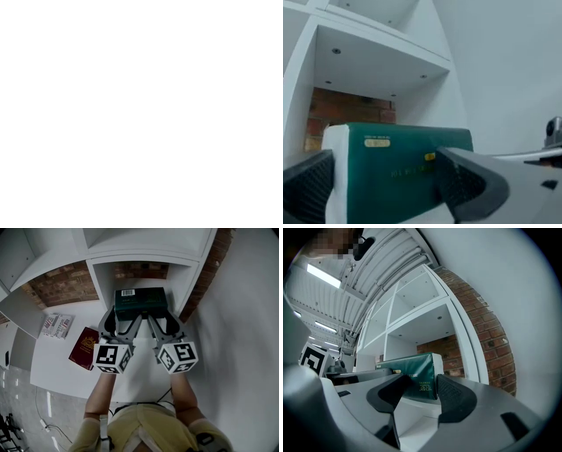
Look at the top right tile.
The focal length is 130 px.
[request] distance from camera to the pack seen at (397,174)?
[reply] The pack seen at (397,174) sits 0.103m from the camera.
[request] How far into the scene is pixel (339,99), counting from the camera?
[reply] In this image, the depth of pixel (339,99) is roughly 0.380m.
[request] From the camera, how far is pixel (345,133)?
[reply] Pixel (345,133) sits 0.081m from the camera.
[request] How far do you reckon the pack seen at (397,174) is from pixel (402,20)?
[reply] Between the pack seen at (397,174) and pixel (402,20), the distance is 0.538m.
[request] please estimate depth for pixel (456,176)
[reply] Relative to the camera, pixel (456,176) sits at a depth of 0.098m.
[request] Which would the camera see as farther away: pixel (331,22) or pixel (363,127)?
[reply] For pixel (331,22) versus pixel (363,127), the deeper object is pixel (331,22).
